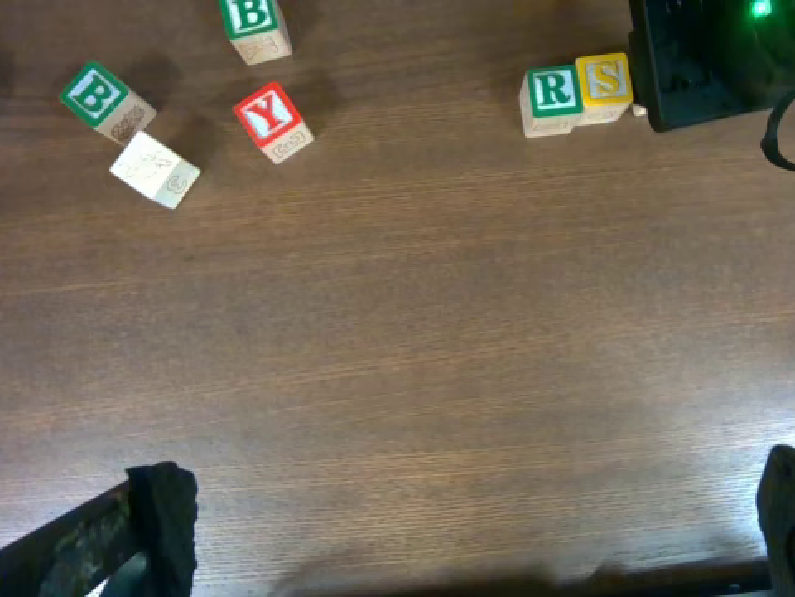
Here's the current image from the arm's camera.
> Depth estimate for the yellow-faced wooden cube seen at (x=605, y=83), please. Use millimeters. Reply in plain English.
The camera sees the yellow-faced wooden cube seen at (x=605, y=83) at a depth of 313 millimeters.
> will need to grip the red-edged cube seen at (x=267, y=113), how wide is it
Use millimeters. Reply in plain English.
The red-edged cube seen at (x=267, y=113) is roughly 30 millimeters across.
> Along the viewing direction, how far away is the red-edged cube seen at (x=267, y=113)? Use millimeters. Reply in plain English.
From the lens, the red-edged cube seen at (x=267, y=113) is about 308 millimeters away.
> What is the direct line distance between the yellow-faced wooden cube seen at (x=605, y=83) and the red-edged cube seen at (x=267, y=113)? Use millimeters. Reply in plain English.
The 3D distance between the yellow-faced wooden cube seen at (x=605, y=83) and the red-edged cube seen at (x=267, y=113) comes to 196 millimeters.
